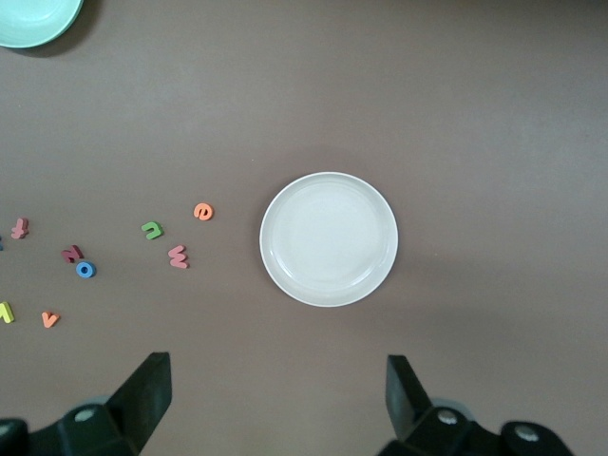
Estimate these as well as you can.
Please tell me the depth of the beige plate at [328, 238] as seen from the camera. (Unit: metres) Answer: 0.548
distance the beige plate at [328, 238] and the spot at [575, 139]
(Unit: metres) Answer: 0.382
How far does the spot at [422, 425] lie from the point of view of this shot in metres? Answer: 0.103
